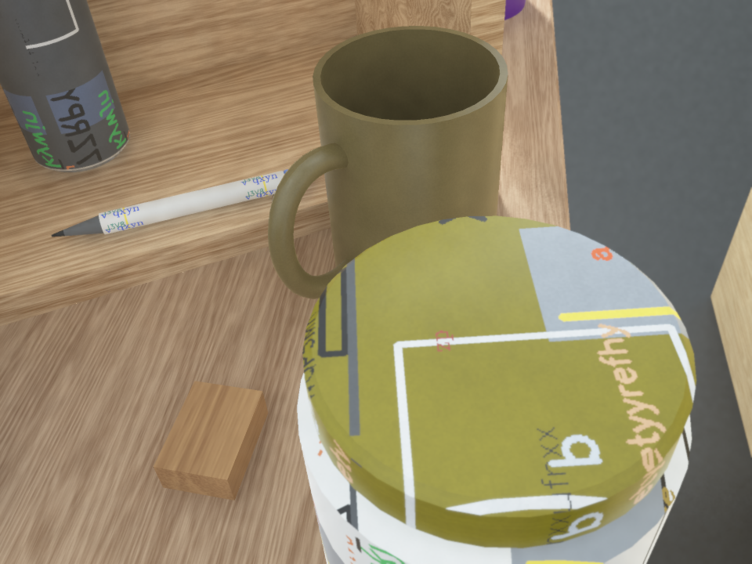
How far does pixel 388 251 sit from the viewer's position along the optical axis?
16.7cm

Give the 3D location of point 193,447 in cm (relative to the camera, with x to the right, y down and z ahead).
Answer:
(-6.8, 6.2, 28.2)

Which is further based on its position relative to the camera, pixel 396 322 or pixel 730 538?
pixel 730 538

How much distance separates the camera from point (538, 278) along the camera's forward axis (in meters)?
0.159

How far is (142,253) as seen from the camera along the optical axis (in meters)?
0.358

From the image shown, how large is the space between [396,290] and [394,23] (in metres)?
0.312

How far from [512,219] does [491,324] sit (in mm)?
33

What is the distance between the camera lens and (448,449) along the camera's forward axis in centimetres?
13.1

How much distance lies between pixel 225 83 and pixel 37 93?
0.412 ft

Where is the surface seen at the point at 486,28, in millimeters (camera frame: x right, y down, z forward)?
(51, -117, 347)

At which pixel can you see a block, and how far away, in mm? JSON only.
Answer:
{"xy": [212, 440], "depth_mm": 284}

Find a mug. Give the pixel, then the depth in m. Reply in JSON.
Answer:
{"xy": [394, 155], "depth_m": 0.273}

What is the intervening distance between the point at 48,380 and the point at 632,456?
0.273m

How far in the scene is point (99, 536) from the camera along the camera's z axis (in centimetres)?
27.4

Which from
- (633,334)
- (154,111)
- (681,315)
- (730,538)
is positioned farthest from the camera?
(681,315)

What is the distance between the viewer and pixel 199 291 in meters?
0.362

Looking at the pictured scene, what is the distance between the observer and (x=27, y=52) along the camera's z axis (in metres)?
0.354

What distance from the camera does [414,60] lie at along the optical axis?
12.76 inches

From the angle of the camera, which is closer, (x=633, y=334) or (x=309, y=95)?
(x=633, y=334)
